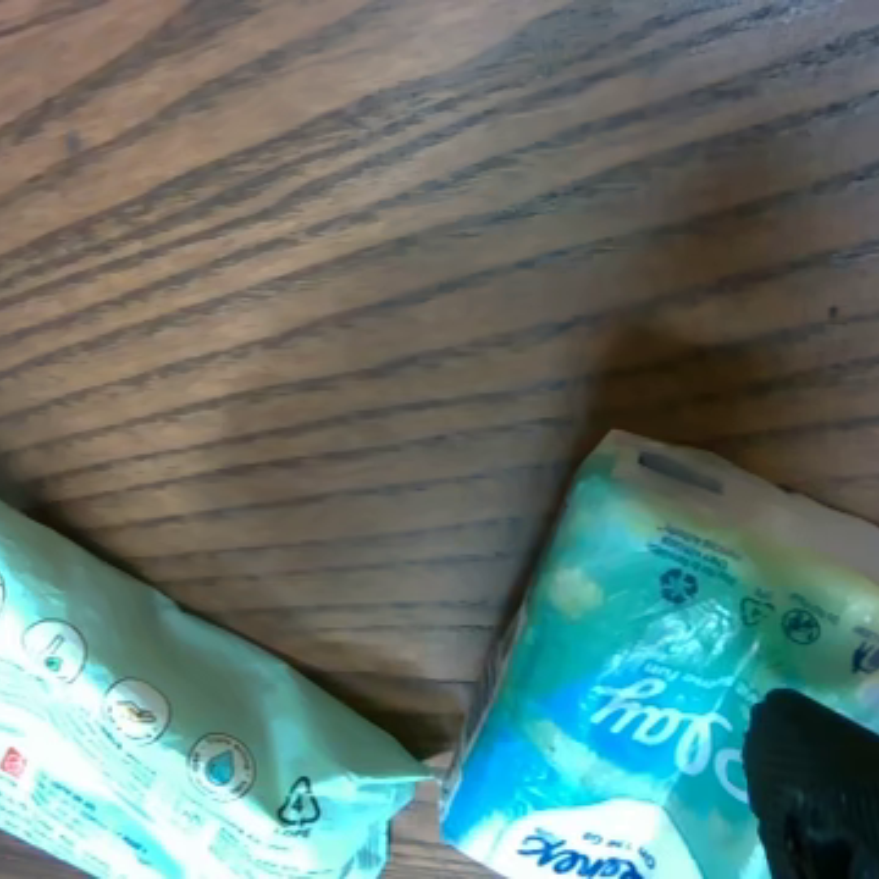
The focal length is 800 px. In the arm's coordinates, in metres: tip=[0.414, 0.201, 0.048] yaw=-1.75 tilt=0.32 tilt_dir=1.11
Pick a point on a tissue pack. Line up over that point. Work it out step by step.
Tissue pack: pixel (697, 638)
Where the gripper would land: (461, 535)
Gap right in the image: about 0.037 m
Gap up in the image: about 0.004 m
Image right, in the arm's axes = (cos(yaw), sin(yaw)) = (cos(-1.75), sin(-1.75)) = (-0.178, -0.984)
Image up, in the arm's axes = (-sin(yaw), cos(yaw)) = (0.984, -0.178)
Move = gap right * image right + gap up * image up = 0.037 * (-0.178, -0.984) + 0.004 * (0.984, -0.178) = (-0.003, -0.037) m
Goal = tip + move = (0.414, 0.201) + (-0.003, -0.037) = (0.411, 0.164) m
Distance to move = sqrt((-0.003)^2 + (-0.037)^2) = 0.037 m
Lined up before the move (within 0.02 m)? 0.037 >= 0.02, so no
